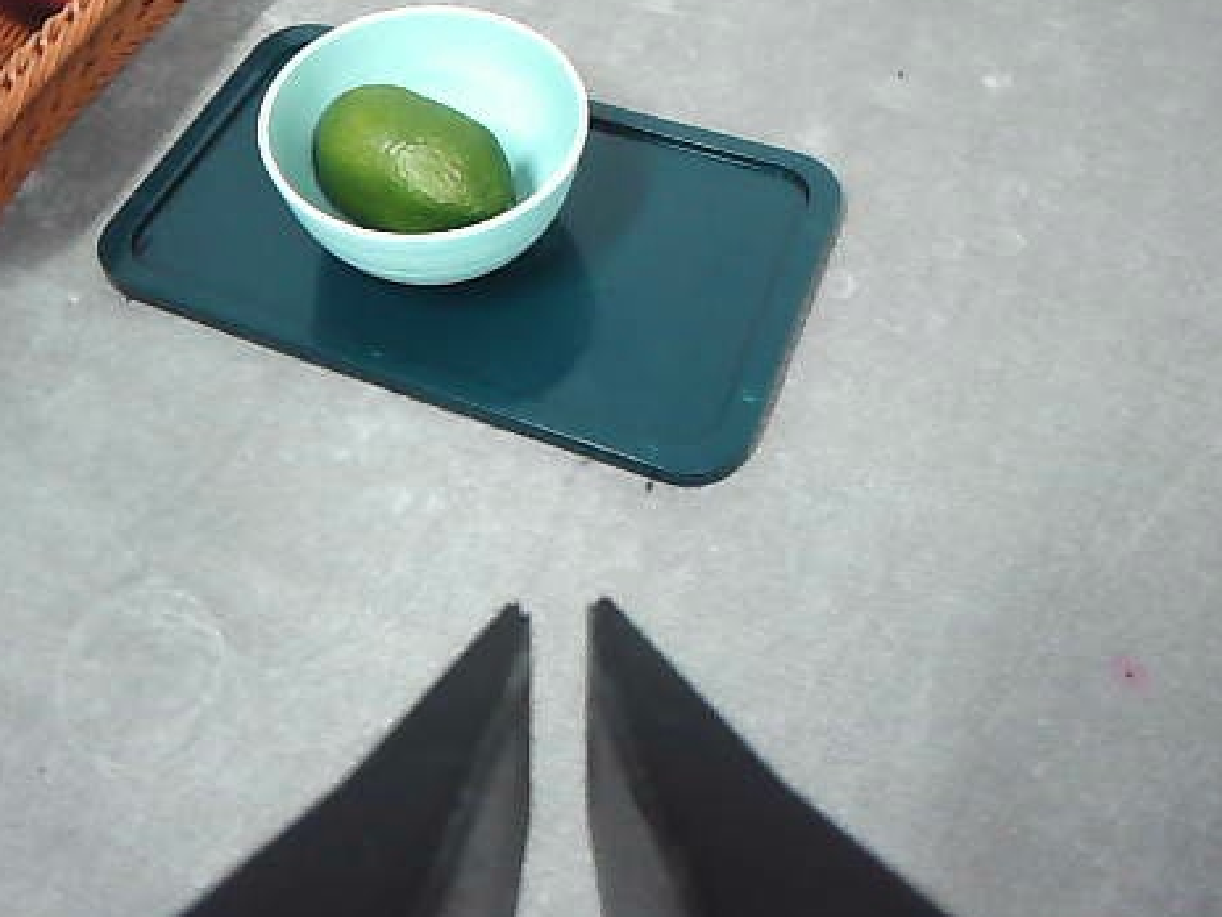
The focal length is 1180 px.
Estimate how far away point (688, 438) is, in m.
0.418
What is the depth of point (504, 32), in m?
0.464
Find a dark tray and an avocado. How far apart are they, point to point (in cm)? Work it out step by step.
Dark tray: at (638, 335), depth ≈ 44.4 cm
Avocado: at (412, 159), depth ≈ 43.7 cm
Difference in the image plane ≈ 10.6 cm
Depth difference = 44.4 - 43.7 = 0.7 cm
Straight-line distance = √(difference in the image plane² + depth difference²) = √(10.6² + 0.7²) = 10.6 cm
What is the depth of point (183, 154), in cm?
50.1
